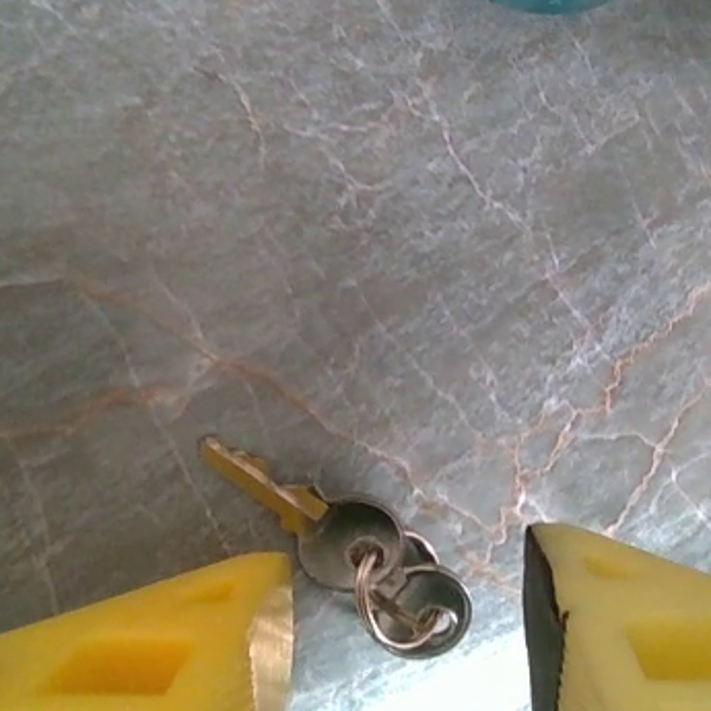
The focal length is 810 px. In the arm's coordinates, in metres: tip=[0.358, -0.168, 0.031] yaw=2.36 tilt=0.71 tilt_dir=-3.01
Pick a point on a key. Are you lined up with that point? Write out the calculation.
Key: pixel (339, 530)
Spot straight below the gripper: (350, 540)
Offset right in the picture ≈ -0.001 m
Offset up in the picture ≈ 0.001 m
Picture right, in the arm's axes = (cos(yaw), sin(yaw)) = (cos(2.36), sin(2.36)) = (-0.710, 0.704)
Picture up, in the arm's axes = (-sin(yaw), cos(yaw)) = (-0.704, -0.710)
Move = offset right × picture right + offset up × picture up = -0.001 × (-0.710, 0.704) + 0.001 × (-0.704, -0.710) = (0.000, -0.001) m
New position = tip + move = (0.358, -0.168) + (0.000, -0.001) = (0.358, -0.169) m
Distance to move = √(0.000² + (-0.001)²) = 0.001 m
Lined up (within 0.02 m)? 0.001 < 0.02, so yes
